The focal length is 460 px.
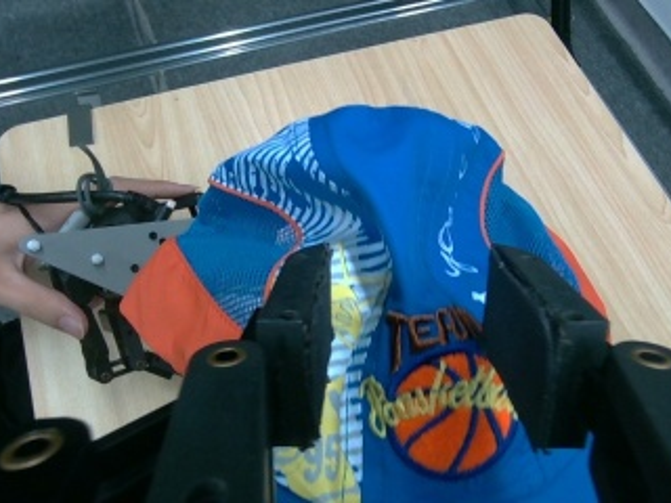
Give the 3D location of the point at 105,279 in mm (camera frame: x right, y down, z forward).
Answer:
(-123, 15, 255)

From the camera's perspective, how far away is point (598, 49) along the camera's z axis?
135.2cm

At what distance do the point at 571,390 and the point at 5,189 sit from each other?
343 millimetres

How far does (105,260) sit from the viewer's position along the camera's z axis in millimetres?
254

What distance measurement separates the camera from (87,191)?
276 mm

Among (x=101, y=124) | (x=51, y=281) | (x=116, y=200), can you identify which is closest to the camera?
(x=116, y=200)

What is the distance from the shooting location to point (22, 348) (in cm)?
43.8

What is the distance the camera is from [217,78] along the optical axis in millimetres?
1280

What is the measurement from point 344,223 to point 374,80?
0.38 meters

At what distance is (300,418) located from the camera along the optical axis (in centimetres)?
7.8

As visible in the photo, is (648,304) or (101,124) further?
(101,124)

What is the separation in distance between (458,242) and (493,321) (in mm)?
47

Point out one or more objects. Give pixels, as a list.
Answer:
- cap (420, 210)

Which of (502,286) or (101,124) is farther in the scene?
(101,124)

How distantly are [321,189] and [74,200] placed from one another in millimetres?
206

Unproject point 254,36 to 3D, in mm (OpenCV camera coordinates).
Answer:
(-227, -612, 1311)

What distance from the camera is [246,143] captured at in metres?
0.44

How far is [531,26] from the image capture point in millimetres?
525
